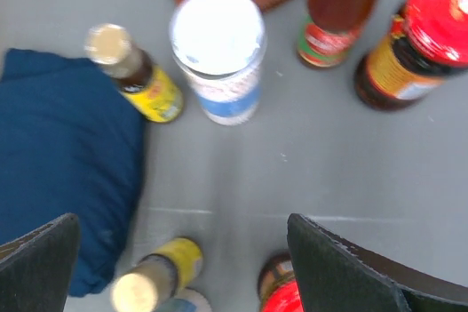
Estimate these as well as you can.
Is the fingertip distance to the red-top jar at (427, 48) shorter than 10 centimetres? no
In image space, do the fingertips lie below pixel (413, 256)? No.
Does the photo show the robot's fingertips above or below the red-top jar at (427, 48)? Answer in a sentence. The robot's fingertips appear below the red-top jar at (427, 48) in the photo.
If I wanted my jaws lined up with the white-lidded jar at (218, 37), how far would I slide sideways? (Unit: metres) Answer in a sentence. I need to move sideways to line up with the white-lidded jar at (218, 37), and the move is 0.021 metres right.
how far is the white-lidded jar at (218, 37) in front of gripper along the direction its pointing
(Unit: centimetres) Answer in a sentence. The forward offset of the white-lidded jar at (218, 37) from the gripper's fingertips along the gripper's pointing direction is 12.5 centimetres.
